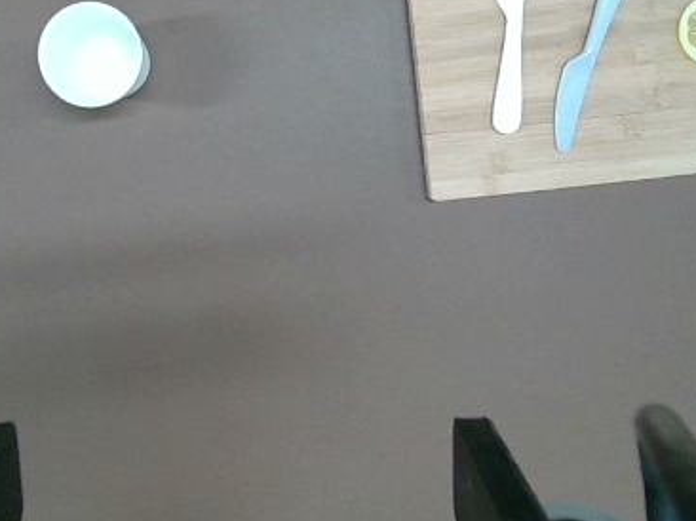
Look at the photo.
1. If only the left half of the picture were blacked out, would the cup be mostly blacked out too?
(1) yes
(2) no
1
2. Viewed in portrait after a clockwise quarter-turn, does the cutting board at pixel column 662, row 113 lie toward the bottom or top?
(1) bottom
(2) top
1
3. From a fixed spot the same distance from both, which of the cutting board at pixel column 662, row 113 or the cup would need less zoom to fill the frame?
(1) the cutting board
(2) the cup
1
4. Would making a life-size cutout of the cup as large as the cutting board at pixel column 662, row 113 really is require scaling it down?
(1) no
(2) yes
1
